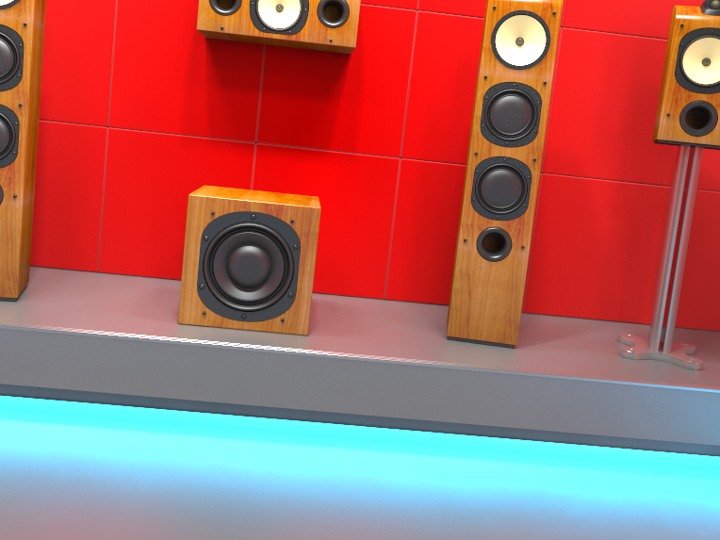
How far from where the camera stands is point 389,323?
8.50ft

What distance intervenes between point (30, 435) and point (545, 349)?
4.70 feet

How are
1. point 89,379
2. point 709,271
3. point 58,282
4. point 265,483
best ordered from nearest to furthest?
point 265,483, point 89,379, point 58,282, point 709,271

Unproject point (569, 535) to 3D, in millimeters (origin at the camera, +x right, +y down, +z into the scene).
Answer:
(459, 581, 1864)

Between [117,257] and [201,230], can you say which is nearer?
[201,230]

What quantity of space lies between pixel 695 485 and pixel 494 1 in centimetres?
141

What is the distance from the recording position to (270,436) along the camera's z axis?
7.34 ft

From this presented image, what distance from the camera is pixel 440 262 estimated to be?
294 centimetres

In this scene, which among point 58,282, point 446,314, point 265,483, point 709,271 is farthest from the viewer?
point 709,271

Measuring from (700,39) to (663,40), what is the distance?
0.56 metres

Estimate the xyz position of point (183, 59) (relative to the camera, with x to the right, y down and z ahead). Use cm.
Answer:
(-59, -70, 276)

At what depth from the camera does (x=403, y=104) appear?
2.84 m

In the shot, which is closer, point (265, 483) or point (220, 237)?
point (265, 483)

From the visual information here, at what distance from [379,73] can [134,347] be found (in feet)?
4.20

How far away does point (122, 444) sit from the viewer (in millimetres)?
2075

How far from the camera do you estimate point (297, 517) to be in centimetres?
180

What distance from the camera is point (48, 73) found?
274 centimetres

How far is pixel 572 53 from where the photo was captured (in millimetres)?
2847

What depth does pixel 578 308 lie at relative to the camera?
9.85 feet

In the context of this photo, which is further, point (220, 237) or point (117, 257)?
point (117, 257)

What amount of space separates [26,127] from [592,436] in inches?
71.6

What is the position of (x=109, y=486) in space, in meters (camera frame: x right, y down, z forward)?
(-0.55, 0.47, 1.84)

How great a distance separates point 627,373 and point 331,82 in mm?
1333
